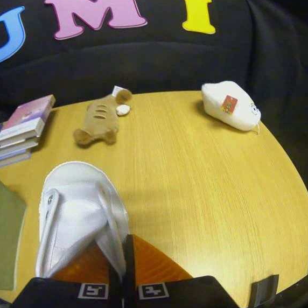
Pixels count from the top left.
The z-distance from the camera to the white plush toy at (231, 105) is 40.5 cm.
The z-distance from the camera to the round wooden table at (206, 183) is 35.6 cm.
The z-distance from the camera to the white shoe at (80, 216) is 12.7 cm.
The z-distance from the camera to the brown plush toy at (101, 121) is 44.7 cm.
